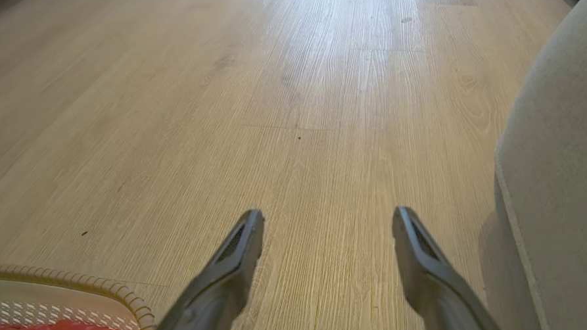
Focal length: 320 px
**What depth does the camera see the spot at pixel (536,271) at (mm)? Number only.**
244

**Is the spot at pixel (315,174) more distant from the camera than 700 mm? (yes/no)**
No

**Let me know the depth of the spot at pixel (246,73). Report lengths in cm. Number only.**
74.9

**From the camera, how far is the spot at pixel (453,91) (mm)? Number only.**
641

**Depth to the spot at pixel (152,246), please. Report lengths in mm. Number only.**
456

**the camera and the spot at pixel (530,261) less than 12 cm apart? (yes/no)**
No

